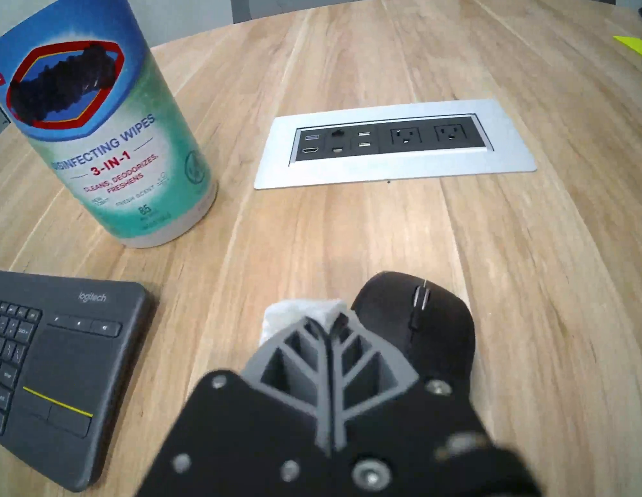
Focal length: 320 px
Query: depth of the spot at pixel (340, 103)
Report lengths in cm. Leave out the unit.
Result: 34.9
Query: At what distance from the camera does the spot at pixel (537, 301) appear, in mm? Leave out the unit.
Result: 178
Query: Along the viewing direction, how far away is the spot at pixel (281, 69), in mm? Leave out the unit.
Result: 439
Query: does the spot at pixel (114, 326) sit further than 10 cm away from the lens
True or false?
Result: true
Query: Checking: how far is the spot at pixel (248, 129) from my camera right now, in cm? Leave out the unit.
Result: 34.7
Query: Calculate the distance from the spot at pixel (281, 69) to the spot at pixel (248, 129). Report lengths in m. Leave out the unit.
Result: 0.161
